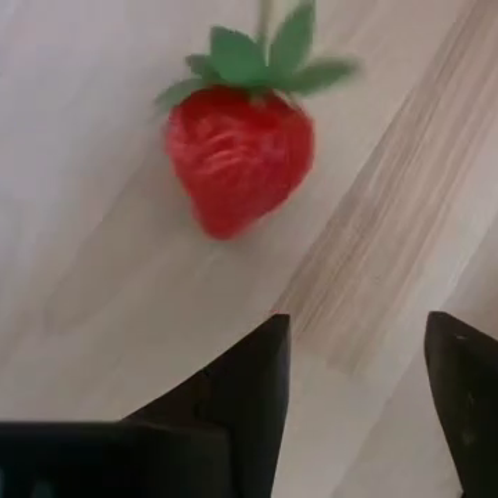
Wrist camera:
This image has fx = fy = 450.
The strawberry located at <240, 155> is the target. How far do I shift sideways and vertically to align, in m? Round it.
0.02 m left / 0.04 m up
